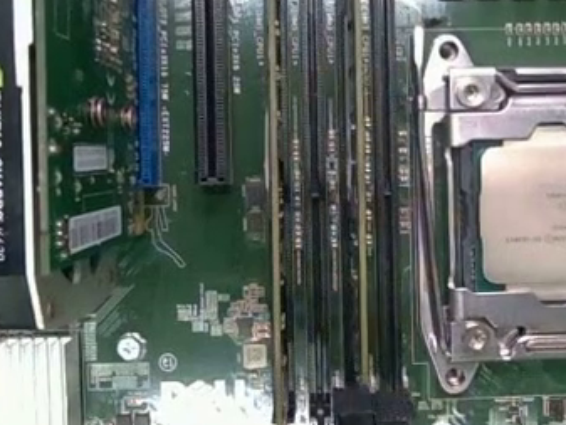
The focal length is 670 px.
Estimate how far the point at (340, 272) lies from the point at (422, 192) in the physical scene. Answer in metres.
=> about 0.033 metres
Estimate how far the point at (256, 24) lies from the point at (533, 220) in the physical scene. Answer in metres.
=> about 0.096 metres
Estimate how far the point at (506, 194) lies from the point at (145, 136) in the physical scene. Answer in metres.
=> about 0.101 metres
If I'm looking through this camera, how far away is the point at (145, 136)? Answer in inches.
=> about 7.2 inches
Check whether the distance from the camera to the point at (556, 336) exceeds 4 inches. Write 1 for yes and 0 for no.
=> 1
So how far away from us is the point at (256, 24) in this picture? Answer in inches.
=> about 7.4 inches
